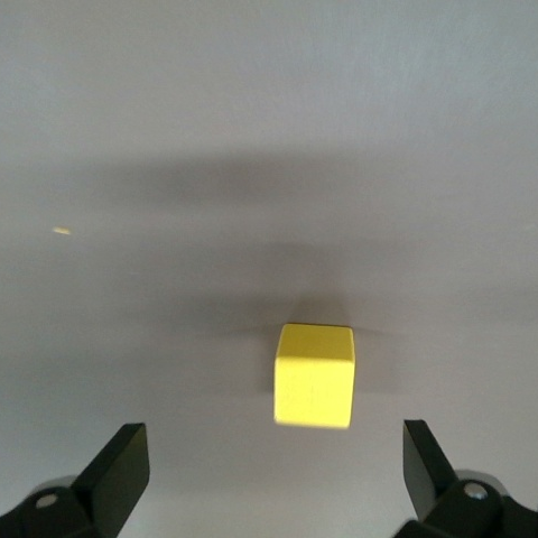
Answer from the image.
(1) how wide would u say the block at [314, 376] is
I need it in inches.
Solution: 2.0
(2) what's the real distance the bare counter at [504, 168] to the block at [314, 376]
I need it in inches.
Solution: 6.8
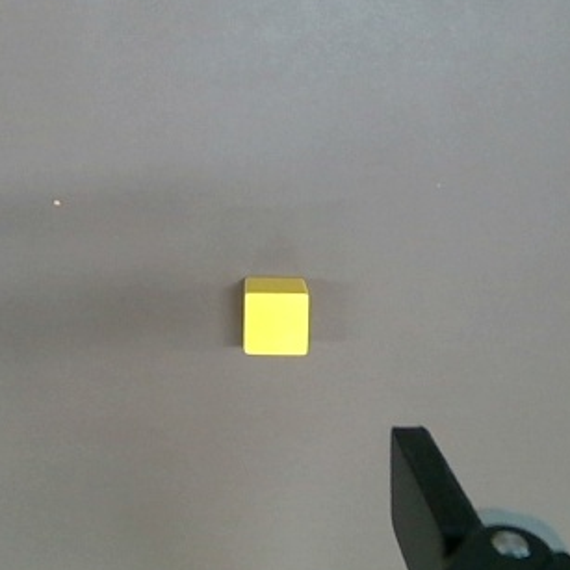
(3) how wide would u say the yellow block at [275, 316] is
I need it in inches.
Solution: 2.0
